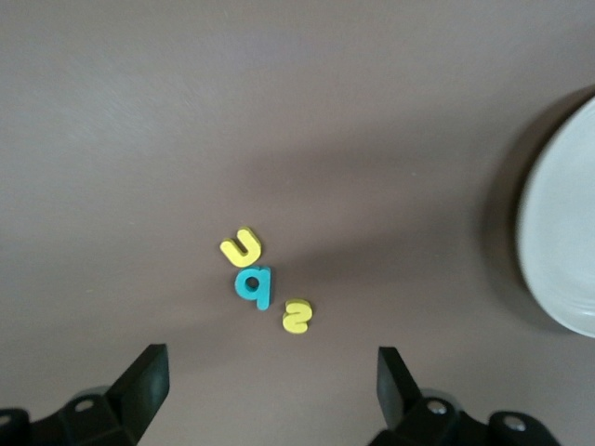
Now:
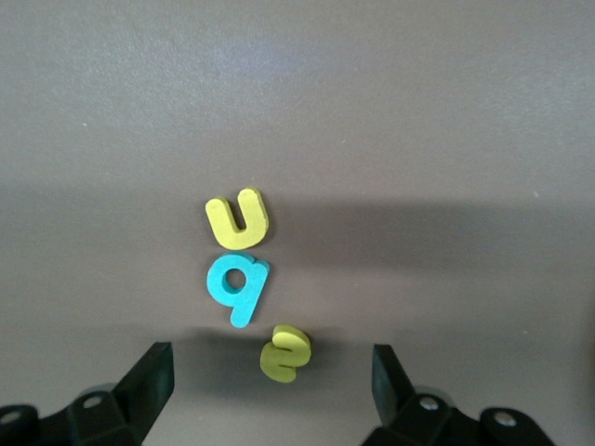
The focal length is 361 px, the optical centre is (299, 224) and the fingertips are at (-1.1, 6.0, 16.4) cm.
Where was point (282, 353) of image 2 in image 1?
[294, 315]
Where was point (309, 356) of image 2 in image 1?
[311, 312]
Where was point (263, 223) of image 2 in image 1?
[257, 246]
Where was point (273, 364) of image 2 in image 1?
[291, 323]
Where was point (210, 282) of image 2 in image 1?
[238, 290]
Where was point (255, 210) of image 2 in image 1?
[250, 240]
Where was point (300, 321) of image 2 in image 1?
[301, 293]
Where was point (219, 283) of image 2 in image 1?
[244, 288]
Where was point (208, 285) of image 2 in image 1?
[237, 292]
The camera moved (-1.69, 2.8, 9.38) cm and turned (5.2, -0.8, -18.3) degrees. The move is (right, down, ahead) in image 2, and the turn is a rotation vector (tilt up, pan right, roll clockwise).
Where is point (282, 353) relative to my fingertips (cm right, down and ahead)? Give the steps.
Same point in image 1: (294, 315)
Lens distortion: small
With the camera's turn undone = (294, 315) rotated by (-5.2, 0.8, 18.3) degrees = (265, 345)
Parallax in x = 265 - 282 = -17 px
Pixels from centre = 265 - 299 = -34 px
Depth = (focal length · move right - pixels from centre · move ahead) / parallax = (361 · (-1.69) - (-34) · 9.38) / (-17) = (-610.09 - (-318.92)) / (-17) = -291.17 / (-17) = 17.1 cm
Right of the camera = (x - centre x) · depth / focal length = (282 - 299) · 17.1 / 361 = -0.8 cm
Down from the camera = (y - centre y) · depth / focal length = (353 - 224) · 17.1 / 361 = 6.1 cm
Offset = (right, down, depth) - fingertips = (-0.8, 6.1, 17.1) - (-1.1, 6.0, 16.4) = (0.3, 0.1, 0.7) cm
Would closing now pinch that exact spot? maybe
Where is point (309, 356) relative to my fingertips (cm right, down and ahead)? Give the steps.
Same point in image 1: (311, 312)
Lens distortion: small
With the camera's turn undone = (311, 312) rotated by (-5.2, 0.8, 18.3) degrees = (282, 347)
Parallax in x = 282 - 309 = -27 px
Pixels from centre = 282 - 299 = -17 px
Depth = (focal length · move right - pixels from centre · move ahead) / parallax = (361 · (-1.69) - (-17) · 9.38) / (-27) = (-610.09 - (-159.46)) / (-27) = -450.63 / (-27) = 16.7 cm
Right of the camera = (x - centre x) · depth / focal length = (309 - 299) · 16.7 / 361 = 0.5 cm
Down from the camera = (y - centre y) · depth / focal length = (356 - 224) · 16.7 / 361 = 6.1 cm
Offset = (right, down, depth) - fingertips = (0.5, 6.1, 16.7) - (-1.1, 6.0, 16.4) = (1.6, 0.1, 0.3) cm
Would closing now pinch that exact spot? yes
